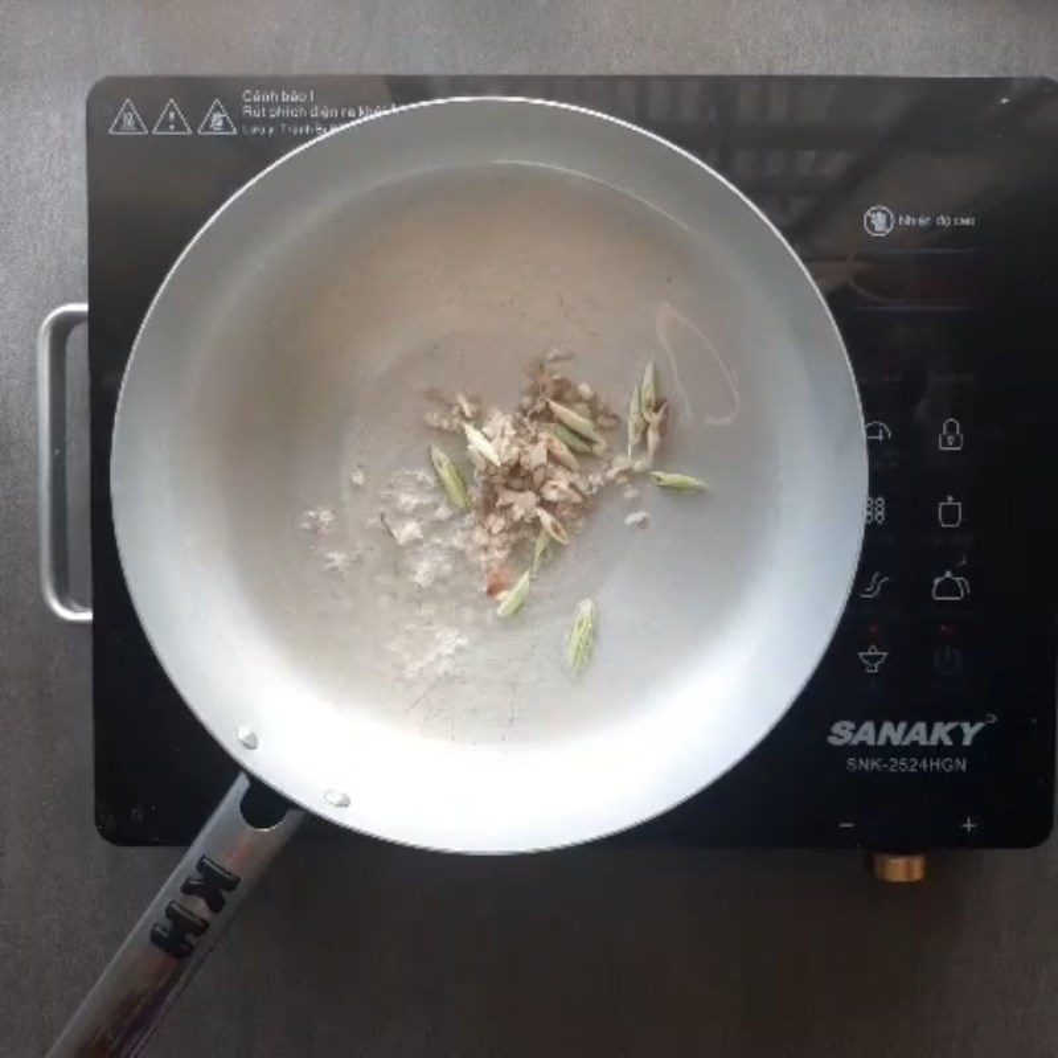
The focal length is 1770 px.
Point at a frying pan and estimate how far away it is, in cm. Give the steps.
Position in the image: (348, 389)
Endpoints: (103, 1050), (692, 158)
Apparent span = √((692 − 103)² + (1050 − 158)²) = 1069 px
Real span ≈ 37.0 cm
Distance = focal length × real span ÷ apparent span = 1770 × 37.0 ÷ 1069 = 61.3 cm
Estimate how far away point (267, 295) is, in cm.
61.1
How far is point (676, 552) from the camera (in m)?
0.616
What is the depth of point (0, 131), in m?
0.634
